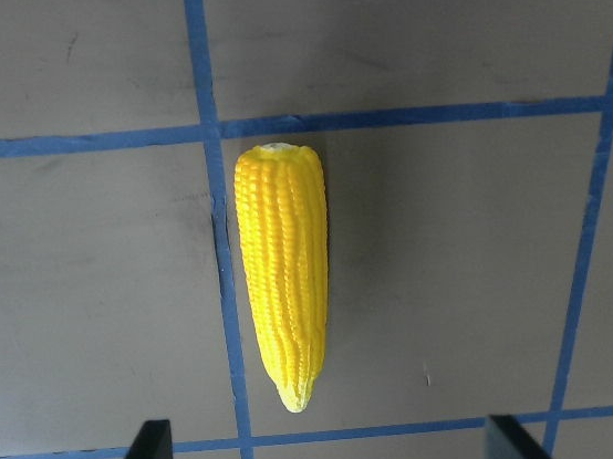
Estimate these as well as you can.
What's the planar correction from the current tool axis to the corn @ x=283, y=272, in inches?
left: 0.5 inches, up: 1.2 inches
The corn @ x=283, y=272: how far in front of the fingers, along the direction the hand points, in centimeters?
12.8 centimeters
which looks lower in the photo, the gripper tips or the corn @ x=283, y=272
the gripper tips
